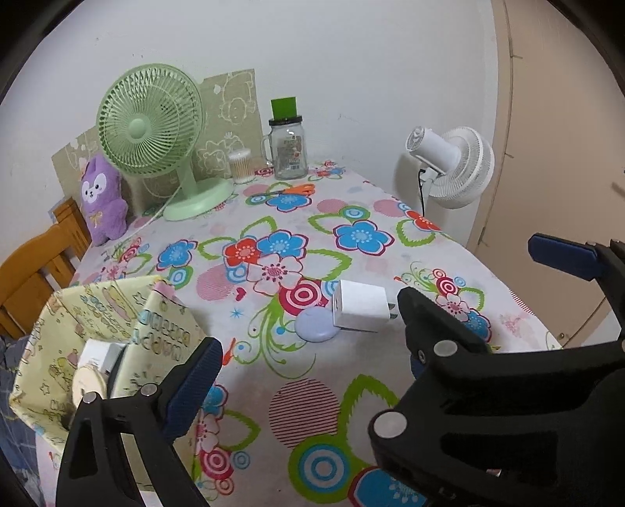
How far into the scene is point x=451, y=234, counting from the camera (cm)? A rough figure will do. About 115cm.
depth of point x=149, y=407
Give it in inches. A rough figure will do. Roughly 2in.
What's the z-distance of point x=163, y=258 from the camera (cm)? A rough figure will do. It's 33cm away.
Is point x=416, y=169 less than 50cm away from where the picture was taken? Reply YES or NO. NO
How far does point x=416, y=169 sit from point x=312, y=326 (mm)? It comes to 824mm.
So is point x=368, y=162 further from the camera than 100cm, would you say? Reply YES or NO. NO
